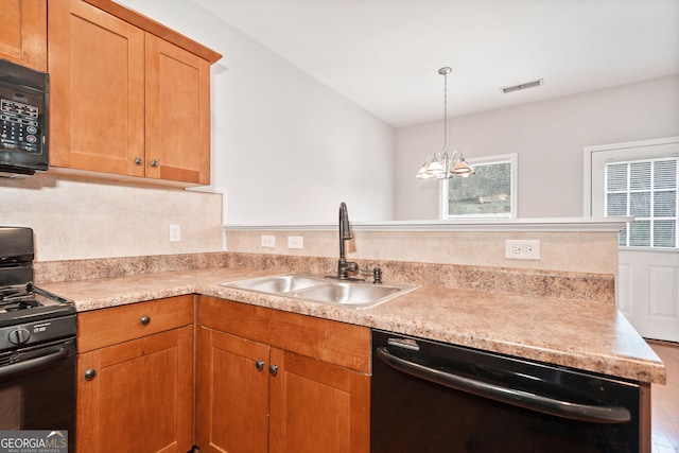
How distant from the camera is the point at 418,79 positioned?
11.7ft

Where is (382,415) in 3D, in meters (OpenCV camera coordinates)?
(0.13, 0.57, 0.98)

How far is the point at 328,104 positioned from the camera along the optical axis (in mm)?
3730

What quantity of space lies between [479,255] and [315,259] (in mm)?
891

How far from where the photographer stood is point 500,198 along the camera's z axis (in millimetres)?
4465

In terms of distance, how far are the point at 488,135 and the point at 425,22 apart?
2392 mm

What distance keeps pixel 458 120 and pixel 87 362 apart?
489 cm

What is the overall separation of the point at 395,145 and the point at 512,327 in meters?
4.74

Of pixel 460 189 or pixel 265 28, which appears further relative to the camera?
pixel 460 189

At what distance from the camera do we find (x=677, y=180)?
3.35 meters

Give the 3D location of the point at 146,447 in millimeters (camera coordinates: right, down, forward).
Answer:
(-802, 919, 1341)

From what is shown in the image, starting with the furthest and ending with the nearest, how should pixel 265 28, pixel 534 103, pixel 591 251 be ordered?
1. pixel 534 103
2. pixel 265 28
3. pixel 591 251

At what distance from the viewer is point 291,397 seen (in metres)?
1.19

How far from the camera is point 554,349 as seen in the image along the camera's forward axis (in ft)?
2.43

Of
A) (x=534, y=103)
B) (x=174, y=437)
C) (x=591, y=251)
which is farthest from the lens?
(x=534, y=103)

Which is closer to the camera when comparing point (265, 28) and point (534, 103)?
point (265, 28)

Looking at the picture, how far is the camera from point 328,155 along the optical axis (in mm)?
3732

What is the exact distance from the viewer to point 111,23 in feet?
4.89

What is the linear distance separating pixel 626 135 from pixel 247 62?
4129 mm

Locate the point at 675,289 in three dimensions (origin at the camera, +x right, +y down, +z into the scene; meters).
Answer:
(3.40, 0.63, 3.27)

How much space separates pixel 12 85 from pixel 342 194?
3.09 metres

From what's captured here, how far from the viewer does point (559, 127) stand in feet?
13.1

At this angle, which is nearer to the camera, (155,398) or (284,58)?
(155,398)
